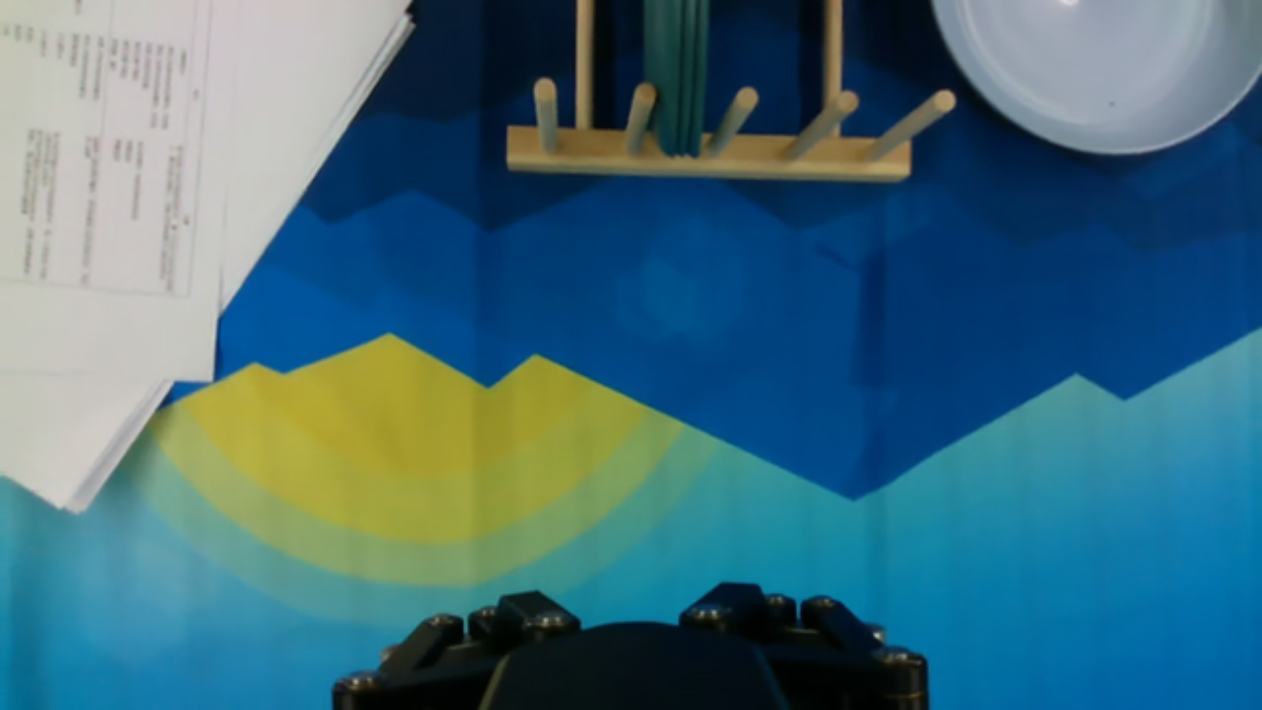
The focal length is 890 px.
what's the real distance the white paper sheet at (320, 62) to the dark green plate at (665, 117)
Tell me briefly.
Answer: About 19.7 centimeters apart.
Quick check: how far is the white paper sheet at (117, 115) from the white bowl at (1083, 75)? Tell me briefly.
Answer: Straight line: 50.2 centimeters.
